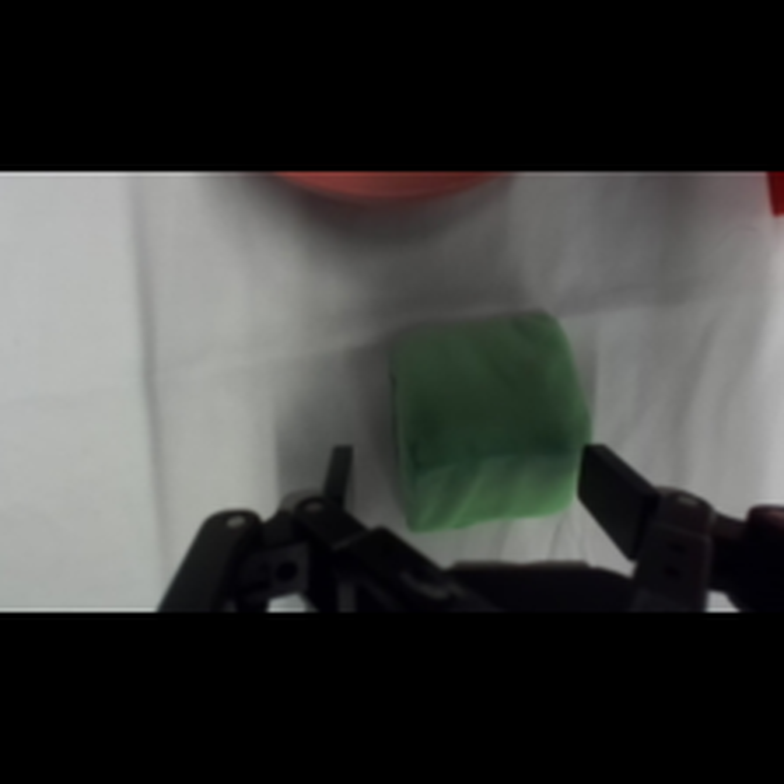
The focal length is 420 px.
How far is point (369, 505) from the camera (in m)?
0.214
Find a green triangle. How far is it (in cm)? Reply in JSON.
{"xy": [484, 421], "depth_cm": 16.5}
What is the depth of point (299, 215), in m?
0.198
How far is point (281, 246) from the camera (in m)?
0.200
